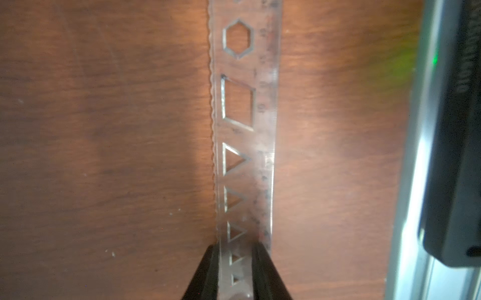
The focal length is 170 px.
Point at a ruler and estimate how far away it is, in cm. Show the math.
Position in the image: (239, 136)
Edges: (213, 149), (274, 149)
Apparent size = 274 - 213 = 61 px
Real size ~ 3.1 cm
Depth = focal length * real size / apparent size = 170 * 3.1 / 61 = 8.6 cm
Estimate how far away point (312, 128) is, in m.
0.083
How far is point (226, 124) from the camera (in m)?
0.081
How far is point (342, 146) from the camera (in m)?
0.086
